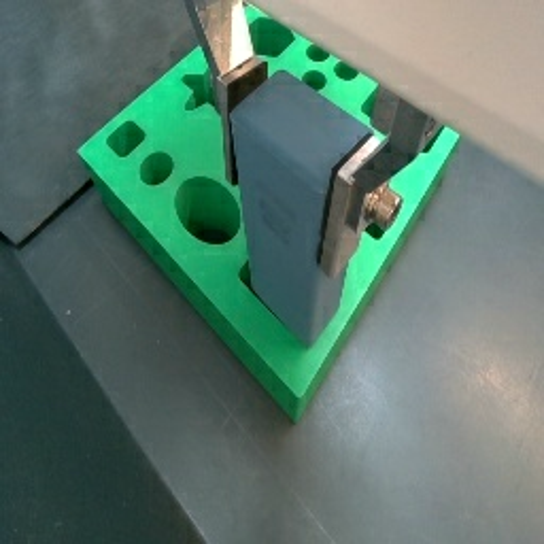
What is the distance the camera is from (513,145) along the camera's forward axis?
0.060m

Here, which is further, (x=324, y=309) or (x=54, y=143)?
(x=54, y=143)

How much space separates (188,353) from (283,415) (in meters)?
0.079

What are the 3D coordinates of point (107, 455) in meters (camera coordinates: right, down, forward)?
(-0.092, 0.079, 0.191)

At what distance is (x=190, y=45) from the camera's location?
0.365m

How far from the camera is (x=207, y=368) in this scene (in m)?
0.246

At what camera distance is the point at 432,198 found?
0.987 feet

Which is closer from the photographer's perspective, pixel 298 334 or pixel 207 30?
pixel 207 30

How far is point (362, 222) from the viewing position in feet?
0.387

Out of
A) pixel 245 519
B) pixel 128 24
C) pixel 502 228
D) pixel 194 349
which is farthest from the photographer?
pixel 128 24

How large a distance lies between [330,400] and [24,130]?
11.96 inches

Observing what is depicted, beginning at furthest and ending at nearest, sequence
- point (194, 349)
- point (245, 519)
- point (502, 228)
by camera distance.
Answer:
point (502, 228) → point (194, 349) → point (245, 519)

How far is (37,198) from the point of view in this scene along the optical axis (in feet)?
0.964

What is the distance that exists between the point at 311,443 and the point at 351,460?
0.027m

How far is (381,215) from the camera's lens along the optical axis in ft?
0.377

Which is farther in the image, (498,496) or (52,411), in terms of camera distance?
(498,496)

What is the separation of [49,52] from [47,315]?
6.90 inches

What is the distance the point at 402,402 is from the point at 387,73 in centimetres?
20.3

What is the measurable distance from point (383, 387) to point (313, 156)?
0.165m

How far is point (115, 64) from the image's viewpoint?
0.321 metres

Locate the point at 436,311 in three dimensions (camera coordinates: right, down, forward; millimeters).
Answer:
(133, 22, 258)

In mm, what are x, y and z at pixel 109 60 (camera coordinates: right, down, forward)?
(-150, -155, 317)

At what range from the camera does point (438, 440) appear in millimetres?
222
